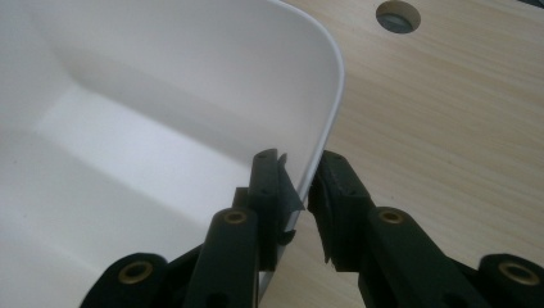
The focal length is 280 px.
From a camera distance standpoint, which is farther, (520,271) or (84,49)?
(84,49)

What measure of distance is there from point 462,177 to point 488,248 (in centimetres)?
5.9

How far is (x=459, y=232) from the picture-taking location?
0.744ft

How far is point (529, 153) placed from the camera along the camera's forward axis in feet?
0.82

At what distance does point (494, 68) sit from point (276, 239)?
32.6cm

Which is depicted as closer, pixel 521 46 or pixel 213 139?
pixel 213 139

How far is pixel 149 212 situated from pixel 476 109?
31.5 centimetres

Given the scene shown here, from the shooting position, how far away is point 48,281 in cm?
21.3

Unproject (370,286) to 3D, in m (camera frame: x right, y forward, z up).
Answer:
(0.025, 0.070, -0.034)

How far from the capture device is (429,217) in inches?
9.11

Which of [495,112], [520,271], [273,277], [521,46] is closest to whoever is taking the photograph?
[520,271]

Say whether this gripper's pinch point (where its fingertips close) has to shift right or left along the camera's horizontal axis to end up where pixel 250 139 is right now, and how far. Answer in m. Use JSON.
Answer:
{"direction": "left", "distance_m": 0.026}

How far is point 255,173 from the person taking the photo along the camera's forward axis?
0.286 ft

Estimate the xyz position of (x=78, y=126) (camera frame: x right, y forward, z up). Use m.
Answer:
(-0.180, 0.259, 0.026)

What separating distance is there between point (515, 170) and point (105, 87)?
1.248 ft

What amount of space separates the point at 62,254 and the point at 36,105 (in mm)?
137

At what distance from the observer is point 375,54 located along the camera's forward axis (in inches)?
11.45

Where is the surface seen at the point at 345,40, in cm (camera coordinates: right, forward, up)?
(7.9, 29.8, 12.1)

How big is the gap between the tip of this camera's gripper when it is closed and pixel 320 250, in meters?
0.13

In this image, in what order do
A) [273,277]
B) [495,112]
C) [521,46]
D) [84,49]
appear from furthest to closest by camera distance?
[521,46] → [495,112] → [84,49] → [273,277]

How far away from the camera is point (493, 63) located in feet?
0.94

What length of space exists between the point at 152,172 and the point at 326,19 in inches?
9.54

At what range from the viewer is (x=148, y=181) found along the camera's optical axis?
0.791 feet

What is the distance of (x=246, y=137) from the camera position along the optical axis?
235 mm

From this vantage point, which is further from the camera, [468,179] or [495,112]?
[495,112]

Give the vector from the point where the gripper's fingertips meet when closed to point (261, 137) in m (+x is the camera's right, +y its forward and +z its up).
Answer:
(-0.017, 0.114, 0.019)

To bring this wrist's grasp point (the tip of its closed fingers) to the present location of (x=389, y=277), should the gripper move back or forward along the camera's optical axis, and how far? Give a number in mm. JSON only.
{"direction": "back", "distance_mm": 55}
